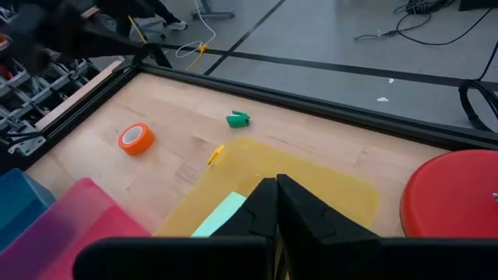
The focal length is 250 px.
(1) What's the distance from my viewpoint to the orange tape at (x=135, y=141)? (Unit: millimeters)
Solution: 460 millimeters
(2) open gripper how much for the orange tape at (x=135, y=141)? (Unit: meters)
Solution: 0.060 meters
